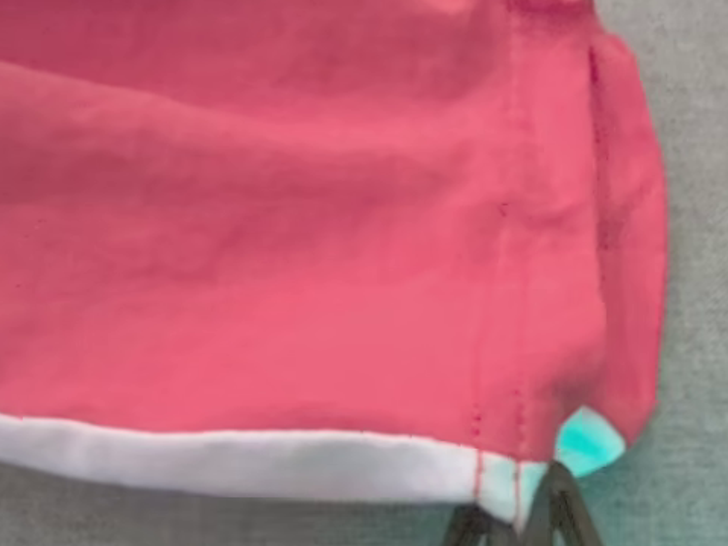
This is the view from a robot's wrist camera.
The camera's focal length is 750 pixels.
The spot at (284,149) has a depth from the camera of 14 cm.
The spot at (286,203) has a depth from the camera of 14 cm.
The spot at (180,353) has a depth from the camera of 12 cm.
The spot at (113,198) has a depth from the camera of 14 cm.
